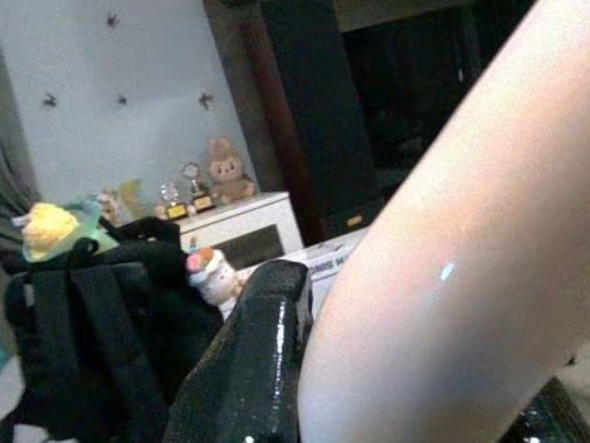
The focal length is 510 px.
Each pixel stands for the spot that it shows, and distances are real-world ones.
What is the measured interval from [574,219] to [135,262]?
61.9 centimetres

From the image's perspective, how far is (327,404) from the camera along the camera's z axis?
58 millimetres

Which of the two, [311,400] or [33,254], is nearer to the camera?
[311,400]

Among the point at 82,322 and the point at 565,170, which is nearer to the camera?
the point at 565,170

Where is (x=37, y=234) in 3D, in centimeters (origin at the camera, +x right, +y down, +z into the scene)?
(-29.8, 1.5, 59.4)

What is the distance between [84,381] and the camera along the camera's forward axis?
0.577 metres

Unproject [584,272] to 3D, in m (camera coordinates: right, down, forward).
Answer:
(0.034, 0.006, 0.059)

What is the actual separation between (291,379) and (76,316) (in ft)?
1.926

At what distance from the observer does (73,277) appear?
1.937 ft

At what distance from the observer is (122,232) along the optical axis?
2.275 ft

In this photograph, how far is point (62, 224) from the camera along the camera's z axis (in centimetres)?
60.8

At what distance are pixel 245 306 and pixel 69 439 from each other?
750mm

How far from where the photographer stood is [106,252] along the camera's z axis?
62.7 centimetres

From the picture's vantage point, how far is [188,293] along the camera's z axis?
0.726m

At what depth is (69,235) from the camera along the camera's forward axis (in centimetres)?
61.0

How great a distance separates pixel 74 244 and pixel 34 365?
20.2 centimetres

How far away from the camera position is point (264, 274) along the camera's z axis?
0.088 m

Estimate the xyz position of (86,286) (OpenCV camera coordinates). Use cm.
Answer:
(-24.0, 7.5, 58.9)

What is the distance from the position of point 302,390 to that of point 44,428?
0.774m
